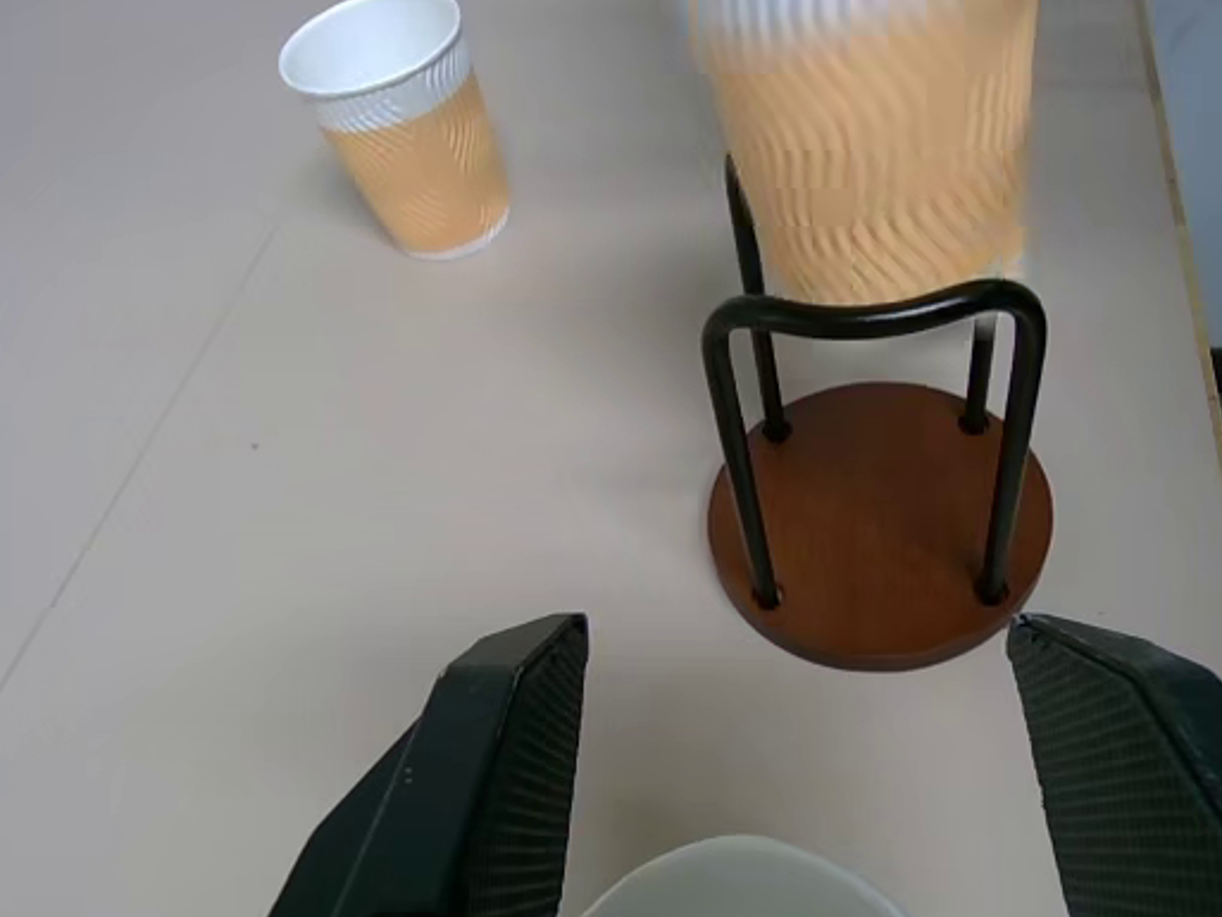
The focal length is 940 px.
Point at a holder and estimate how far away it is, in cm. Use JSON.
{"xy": [875, 475], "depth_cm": 29.6}
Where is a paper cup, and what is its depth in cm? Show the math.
Position in the image: (408, 139)
Edges: (335, 146), (484, 105)
Apparent span = √((484 - 335)² + (146 - 105)²) = 155 px
True span ≈ 6.1 cm
Distance = focal length · true span / apparent span = 940 · 6.1 / 155 = 37.0 cm
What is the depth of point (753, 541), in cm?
24.8
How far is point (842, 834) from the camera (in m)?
0.246
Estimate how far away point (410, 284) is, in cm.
40.1
